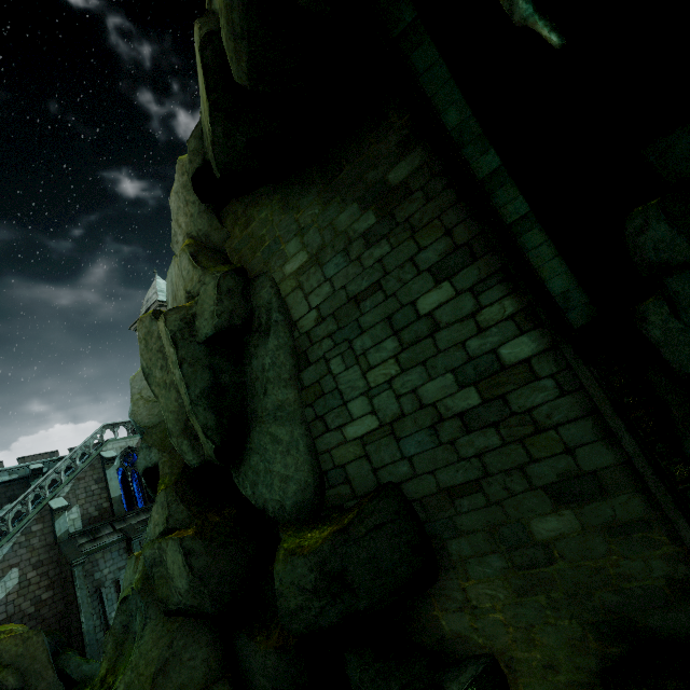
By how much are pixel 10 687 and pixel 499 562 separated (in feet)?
65.8

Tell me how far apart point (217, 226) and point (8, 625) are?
837 inches

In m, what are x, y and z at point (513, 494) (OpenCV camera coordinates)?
(3.25, 2.88, 6.65)

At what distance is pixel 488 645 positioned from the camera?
6801 mm

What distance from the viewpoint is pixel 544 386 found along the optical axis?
6.43 m

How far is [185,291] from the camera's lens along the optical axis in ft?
35.2

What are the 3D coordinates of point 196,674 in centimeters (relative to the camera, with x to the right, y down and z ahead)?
(-402, 894, 936)

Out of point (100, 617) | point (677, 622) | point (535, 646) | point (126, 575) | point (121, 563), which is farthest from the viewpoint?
point (121, 563)

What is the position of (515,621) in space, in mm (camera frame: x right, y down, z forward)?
(3252, 5263, 6566)

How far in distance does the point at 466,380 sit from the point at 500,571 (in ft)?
12.3

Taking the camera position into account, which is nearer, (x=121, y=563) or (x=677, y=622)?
(x=677, y=622)

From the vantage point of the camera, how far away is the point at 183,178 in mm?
11977

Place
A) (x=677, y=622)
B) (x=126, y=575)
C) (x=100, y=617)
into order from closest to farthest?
(x=677, y=622)
(x=126, y=575)
(x=100, y=617)

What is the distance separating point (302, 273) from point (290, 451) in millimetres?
4855

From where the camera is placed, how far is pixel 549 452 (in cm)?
636

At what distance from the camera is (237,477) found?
387 inches

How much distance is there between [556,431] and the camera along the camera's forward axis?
248 inches

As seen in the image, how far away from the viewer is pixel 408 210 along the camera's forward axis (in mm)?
7953

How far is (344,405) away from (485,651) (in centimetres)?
565

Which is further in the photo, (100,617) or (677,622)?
(100,617)

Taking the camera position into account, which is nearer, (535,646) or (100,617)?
(535,646)

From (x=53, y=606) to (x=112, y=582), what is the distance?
107 inches

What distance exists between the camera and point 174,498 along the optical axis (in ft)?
36.1
